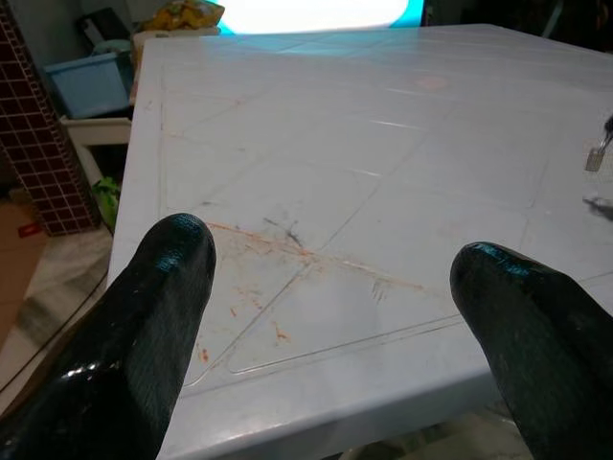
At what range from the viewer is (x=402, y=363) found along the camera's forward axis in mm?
186

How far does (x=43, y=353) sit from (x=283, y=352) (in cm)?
101.3

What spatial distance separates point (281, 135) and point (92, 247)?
1080 millimetres

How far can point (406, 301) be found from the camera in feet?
0.710

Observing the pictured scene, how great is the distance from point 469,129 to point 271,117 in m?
0.207

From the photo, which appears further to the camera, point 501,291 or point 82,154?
point 82,154

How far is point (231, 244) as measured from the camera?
0.253 m

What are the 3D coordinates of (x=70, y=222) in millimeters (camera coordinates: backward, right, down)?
(-1240, -769, -26)

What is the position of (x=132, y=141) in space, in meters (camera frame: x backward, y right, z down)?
(-0.370, -0.170, -0.086)

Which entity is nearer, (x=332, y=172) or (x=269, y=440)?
(x=269, y=440)

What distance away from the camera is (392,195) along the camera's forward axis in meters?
0.300

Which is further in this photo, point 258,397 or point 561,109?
point 561,109

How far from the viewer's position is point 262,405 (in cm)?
17.1

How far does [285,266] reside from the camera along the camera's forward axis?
0.237 metres

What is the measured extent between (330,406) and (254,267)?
9.6 cm

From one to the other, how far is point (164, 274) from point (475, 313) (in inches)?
2.84

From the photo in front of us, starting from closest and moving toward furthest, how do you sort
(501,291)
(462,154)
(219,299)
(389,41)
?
1. (501,291)
2. (219,299)
3. (462,154)
4. (389,41)

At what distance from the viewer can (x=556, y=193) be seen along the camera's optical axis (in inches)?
11.88

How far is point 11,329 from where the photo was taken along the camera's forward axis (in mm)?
996

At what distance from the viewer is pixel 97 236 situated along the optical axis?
1267mm

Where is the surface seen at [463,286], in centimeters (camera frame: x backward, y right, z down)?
(-10.1, 4.0, 1.4)

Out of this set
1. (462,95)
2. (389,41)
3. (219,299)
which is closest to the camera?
(219,299)

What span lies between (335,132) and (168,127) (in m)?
0.171
